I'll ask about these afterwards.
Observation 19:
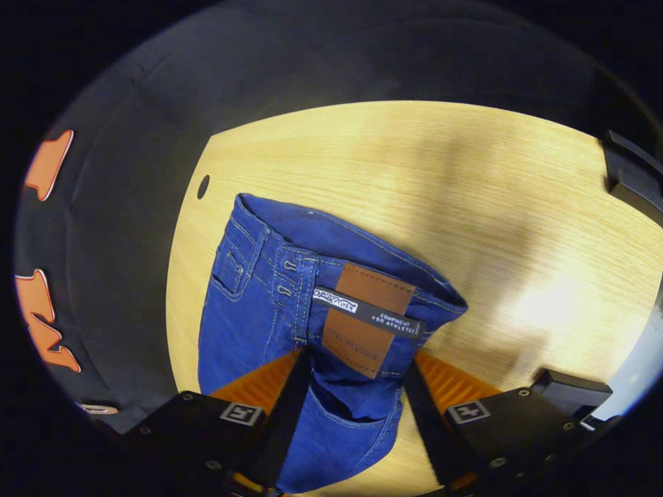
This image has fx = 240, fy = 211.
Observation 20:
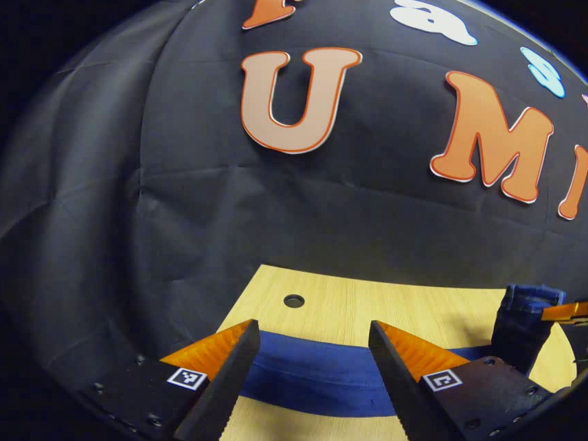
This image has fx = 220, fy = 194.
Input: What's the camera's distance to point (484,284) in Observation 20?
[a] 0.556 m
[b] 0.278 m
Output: [a]
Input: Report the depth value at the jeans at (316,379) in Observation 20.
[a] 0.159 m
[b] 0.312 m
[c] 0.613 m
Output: [b]
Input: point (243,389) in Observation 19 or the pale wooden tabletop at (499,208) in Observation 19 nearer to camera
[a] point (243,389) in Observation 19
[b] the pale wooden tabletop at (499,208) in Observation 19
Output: [a]
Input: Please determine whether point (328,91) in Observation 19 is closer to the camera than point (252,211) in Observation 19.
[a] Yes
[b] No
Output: [b]
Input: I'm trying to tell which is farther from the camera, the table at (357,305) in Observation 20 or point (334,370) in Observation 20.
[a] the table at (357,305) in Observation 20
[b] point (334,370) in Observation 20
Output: [a]
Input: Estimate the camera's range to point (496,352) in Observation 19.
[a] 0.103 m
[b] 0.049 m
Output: [a]
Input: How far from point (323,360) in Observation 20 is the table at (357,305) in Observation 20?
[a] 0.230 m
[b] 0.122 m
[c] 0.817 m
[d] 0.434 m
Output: [a]
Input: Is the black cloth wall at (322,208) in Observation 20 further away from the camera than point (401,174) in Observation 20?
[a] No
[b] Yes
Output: [b]
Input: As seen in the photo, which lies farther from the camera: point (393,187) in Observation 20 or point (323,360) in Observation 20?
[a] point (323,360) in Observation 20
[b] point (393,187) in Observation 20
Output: [b]
